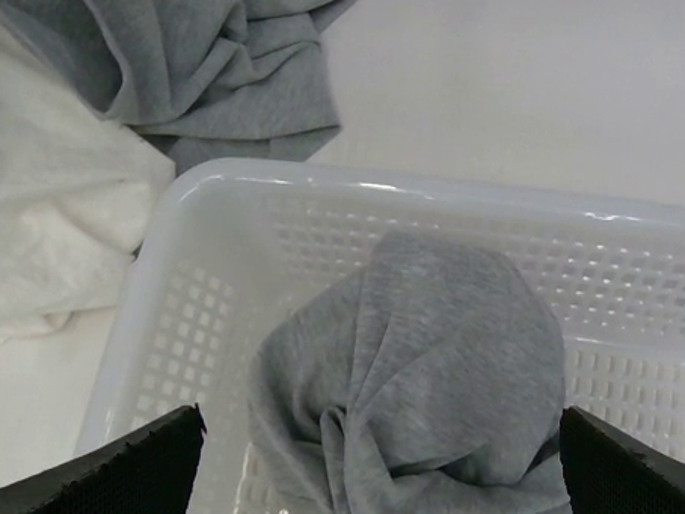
**Question:** Pushing the white cloth at 33,193 from its left side in the image, would it travel toward the middle or the edge of the photo?
**Answer:** the middle

**Question:** If the image were cropped to keep only x >= width / 2, would the part of the white cloth at 33,193 be cut out?
**Answer:** yes

